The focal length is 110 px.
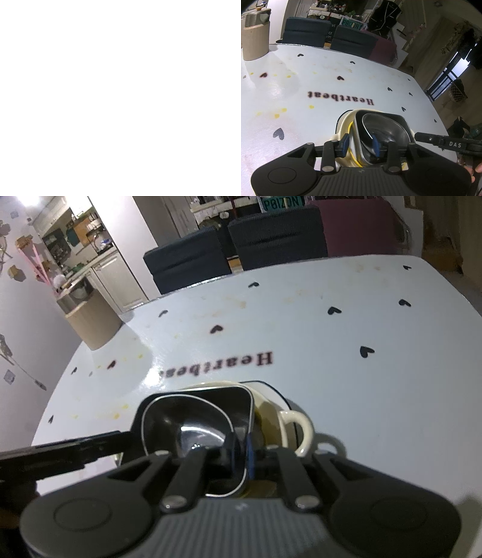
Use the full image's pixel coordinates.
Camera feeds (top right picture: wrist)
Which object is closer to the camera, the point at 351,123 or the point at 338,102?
the point at 351,123

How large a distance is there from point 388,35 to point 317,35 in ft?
4.929

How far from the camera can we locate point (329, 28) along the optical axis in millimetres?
648

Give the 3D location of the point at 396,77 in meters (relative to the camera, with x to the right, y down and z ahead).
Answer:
(0.201, -0.190, 0.615)

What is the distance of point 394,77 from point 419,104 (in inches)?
7.96

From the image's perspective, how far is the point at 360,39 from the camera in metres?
0.789

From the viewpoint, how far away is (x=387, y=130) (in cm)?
21.2

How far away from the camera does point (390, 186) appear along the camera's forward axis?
0.040m

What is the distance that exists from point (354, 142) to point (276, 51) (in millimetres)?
505

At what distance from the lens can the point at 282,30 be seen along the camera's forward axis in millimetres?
1194

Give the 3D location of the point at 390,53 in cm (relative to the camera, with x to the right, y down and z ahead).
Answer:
(55.0, -108.6, 189.2)

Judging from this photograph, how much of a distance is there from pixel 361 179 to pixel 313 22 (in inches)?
36.37

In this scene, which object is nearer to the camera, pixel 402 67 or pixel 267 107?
pixel 267 107

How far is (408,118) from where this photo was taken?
419 millimetres

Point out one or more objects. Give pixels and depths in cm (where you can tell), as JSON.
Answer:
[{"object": "beige canister", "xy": [255, 33]}, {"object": "white table", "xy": [331, 72], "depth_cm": 39.1}, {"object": "squarish steel bowl", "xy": [385, 132]}]

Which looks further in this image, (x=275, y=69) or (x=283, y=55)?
(x=283, y=55)

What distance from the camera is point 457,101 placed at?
1.335 meters

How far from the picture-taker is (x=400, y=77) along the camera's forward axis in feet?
2.113
